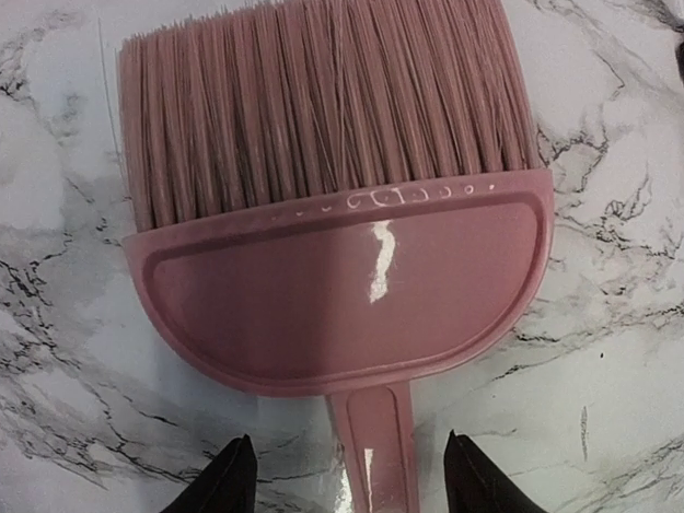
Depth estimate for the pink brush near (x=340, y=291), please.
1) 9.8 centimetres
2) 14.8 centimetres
1)
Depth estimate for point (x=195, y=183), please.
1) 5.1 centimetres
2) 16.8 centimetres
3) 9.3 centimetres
3)
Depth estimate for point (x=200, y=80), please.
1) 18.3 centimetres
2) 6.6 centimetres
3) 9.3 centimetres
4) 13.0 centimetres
3)
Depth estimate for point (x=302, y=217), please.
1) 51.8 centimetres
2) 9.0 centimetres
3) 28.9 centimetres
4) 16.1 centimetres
2)
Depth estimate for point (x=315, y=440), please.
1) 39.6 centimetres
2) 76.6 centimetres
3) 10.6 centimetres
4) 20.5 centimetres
3)
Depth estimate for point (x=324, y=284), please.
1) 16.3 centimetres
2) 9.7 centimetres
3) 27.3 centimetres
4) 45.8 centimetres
2)
